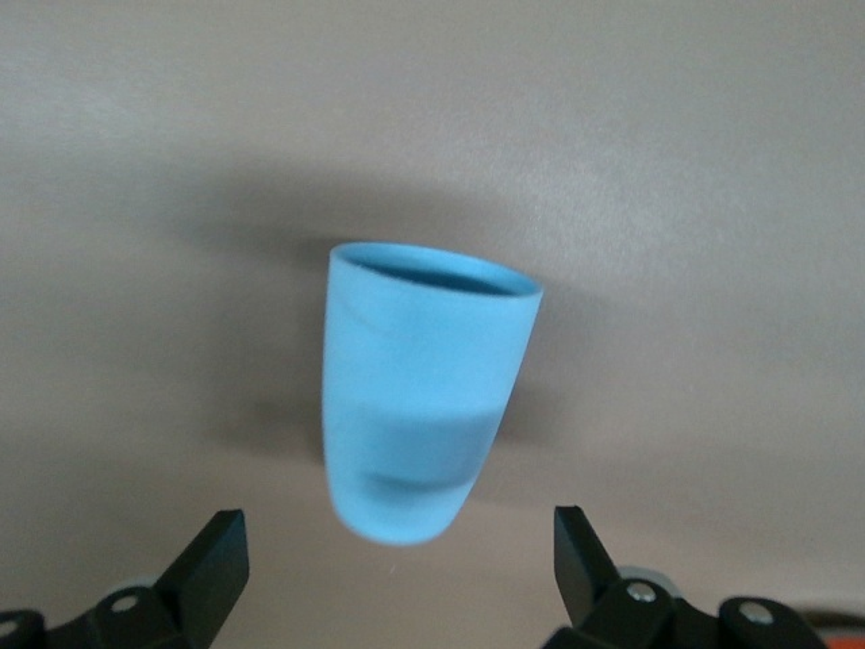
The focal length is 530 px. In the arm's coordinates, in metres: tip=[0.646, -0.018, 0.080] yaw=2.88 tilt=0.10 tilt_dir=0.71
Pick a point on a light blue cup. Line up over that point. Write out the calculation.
Light blue cup: at (427, 330)
Where the gripper would land: (407, 484)
Error right in the picture ≈ 0.009 m
Error up in the picture ≈ 0.057 m
Picture right, in the arm's axes = (cos(yaw), sin(yaw)) = (cos(2.88), sin(2.88)) = (-0.966, 0.259)
Picture up, in the arm's axes = (-sin(yaw), cos(yaw)) = (-0.259, -0.966)
Move = error right · picture right + error up · picture up = 0.009 · (-0.966, 0.259) + 0.057 · (-0.259, -0.966) = (-0.023, -0.053) m
New position = tip + move = (0.646, -0.018) + (-0.023, -0.053) = (0.623, -0.071) m
Distance to move = √((-0.023)² + (-0.053)²) = 0.058 m
Lined up before moving (within 0.02 m)? 0.058 ≥ 0.02, so no
